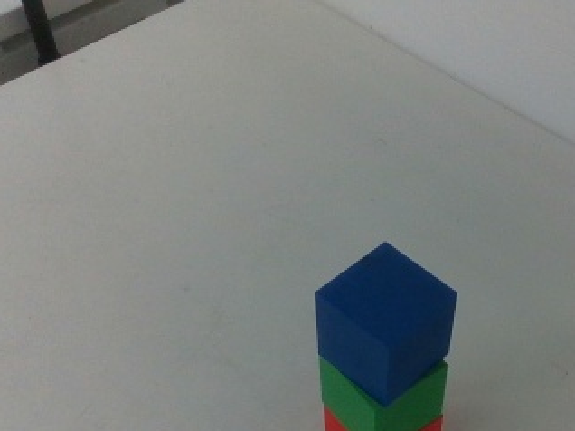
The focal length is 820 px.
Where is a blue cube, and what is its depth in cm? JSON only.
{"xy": [387, 305], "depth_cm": 38.9}
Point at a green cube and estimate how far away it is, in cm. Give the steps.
Pixel: (378, 424)
Edges: (328, 407), (440, 411)
Apparent size = √((440 − 328)² + (411 − 407)²) = 112 px
Physical size ≈ 6.3 cm
Distance = focal length × physical size / apparent size = 820 × 6.3 / 112 = 46.1 cm
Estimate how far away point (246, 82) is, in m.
0.725
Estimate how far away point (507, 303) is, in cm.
58.9
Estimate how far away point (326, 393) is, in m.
0.457
